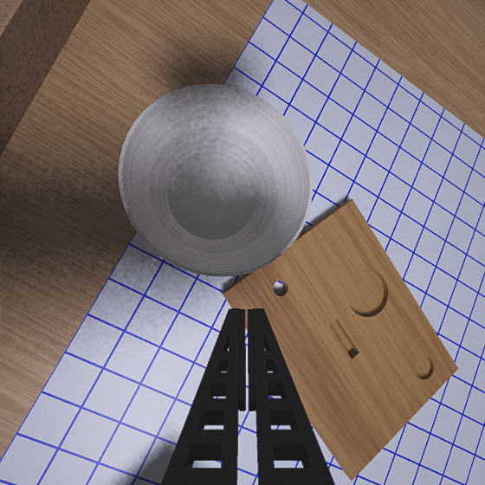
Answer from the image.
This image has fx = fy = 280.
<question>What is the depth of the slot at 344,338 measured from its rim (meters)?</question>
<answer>0.007</answer>
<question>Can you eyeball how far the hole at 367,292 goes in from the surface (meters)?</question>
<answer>0.005</answer>
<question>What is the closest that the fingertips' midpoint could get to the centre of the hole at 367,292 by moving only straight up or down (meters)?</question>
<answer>0.115</answer>
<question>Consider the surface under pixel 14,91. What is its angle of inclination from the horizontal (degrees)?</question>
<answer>90</answer>
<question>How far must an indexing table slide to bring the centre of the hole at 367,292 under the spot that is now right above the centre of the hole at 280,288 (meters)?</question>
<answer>0.069</answer>
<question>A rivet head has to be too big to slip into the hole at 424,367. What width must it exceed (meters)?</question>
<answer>0.018</answer>
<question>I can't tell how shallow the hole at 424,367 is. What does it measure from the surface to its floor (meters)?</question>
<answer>0.003</answer>
